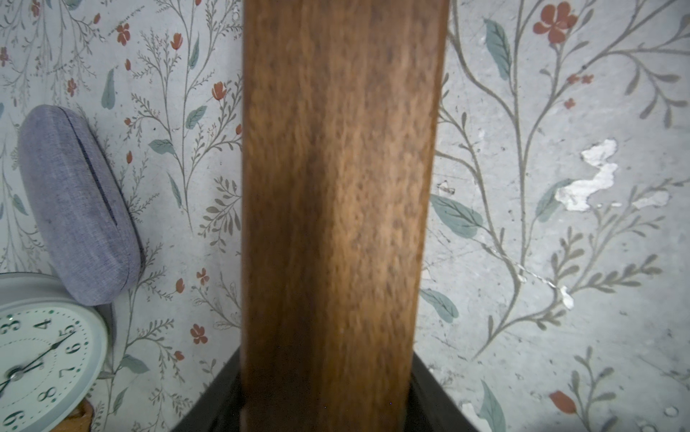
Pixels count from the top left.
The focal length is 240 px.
Input: In 3D, how far are the fingertips from the alarm clock? Tell me briefly.
Output: About 8.6 in.
